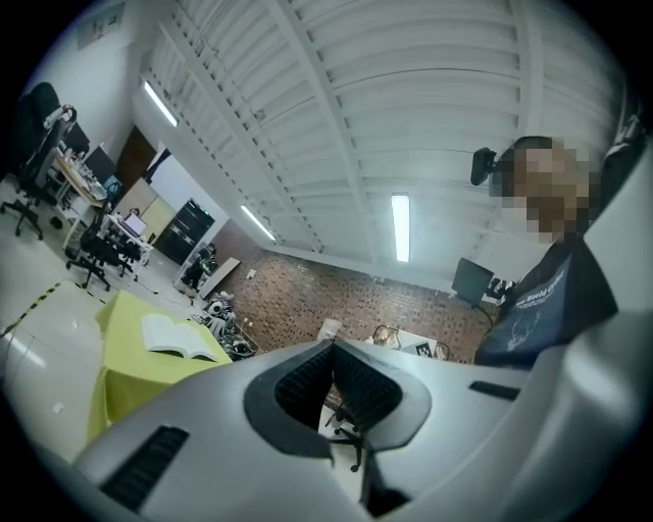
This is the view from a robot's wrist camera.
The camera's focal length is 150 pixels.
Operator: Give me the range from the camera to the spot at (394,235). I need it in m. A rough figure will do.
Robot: 2.5 metres.
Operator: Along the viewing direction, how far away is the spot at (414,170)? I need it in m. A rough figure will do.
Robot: 1.5 metres.
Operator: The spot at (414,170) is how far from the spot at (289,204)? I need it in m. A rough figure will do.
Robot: 2.3 metres.
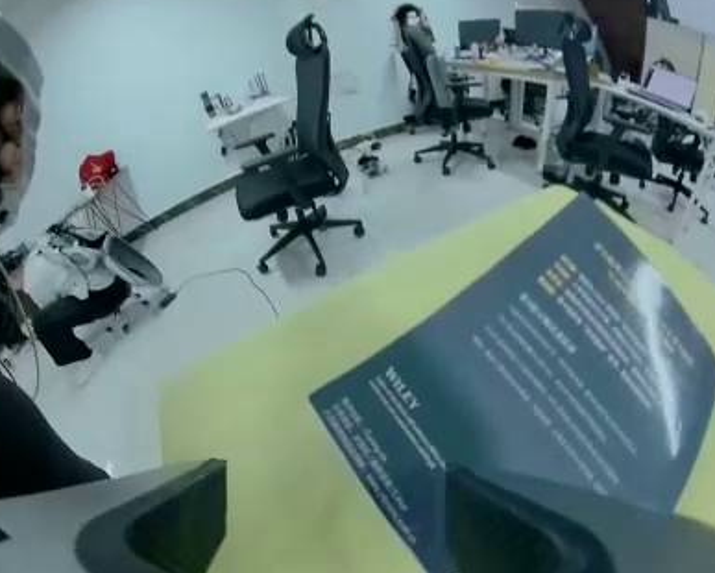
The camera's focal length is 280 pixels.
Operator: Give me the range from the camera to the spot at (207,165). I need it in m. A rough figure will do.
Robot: 2.7 metres.
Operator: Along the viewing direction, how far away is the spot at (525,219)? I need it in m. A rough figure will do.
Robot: 0.4 metres.
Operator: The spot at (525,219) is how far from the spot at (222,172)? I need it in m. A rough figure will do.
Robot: 3.2 metres.
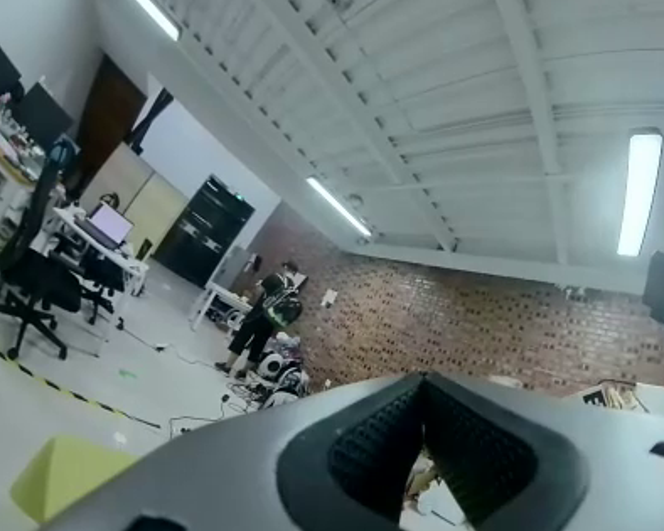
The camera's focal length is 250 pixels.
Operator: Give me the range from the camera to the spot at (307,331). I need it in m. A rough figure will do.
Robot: 4.7 metres.
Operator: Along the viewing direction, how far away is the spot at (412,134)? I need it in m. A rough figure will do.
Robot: 2.1 metres.
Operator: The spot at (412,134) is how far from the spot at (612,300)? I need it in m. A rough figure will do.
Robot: 2.6 metres.
